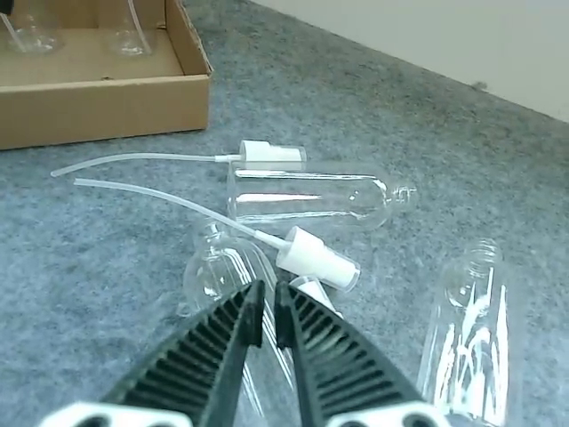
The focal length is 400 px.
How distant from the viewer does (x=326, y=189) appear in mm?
268

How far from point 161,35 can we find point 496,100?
1.036ft

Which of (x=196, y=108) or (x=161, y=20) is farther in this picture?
(x=161, y=20)

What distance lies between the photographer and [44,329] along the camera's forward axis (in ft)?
0.586

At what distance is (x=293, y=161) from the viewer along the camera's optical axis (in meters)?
0.260

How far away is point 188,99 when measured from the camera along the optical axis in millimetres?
256

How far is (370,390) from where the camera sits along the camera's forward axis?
0.272 feet

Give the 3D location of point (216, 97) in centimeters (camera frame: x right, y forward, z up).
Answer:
(-6.1, 31.2, 9.1)

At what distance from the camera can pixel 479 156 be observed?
325mm

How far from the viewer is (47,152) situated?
0.244 meters

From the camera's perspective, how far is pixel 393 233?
254 mm

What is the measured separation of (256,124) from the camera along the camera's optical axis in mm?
299

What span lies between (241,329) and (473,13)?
0.371m

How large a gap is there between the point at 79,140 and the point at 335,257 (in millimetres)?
171

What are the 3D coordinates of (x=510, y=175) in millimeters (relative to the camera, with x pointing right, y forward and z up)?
(169, 315, 30)

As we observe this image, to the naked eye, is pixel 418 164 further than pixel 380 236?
Yes

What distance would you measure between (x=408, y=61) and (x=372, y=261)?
261 millimetres

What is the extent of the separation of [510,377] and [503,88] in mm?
290

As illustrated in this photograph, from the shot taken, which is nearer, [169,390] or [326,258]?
[169,390]

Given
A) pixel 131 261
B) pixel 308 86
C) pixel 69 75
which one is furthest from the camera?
pixel 308 86

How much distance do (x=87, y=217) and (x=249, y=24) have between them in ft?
0.878

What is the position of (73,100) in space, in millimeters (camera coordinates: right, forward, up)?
(-123, 224, 63)

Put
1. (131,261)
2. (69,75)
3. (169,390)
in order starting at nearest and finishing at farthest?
(169,390)
(131,261)
(69,75)
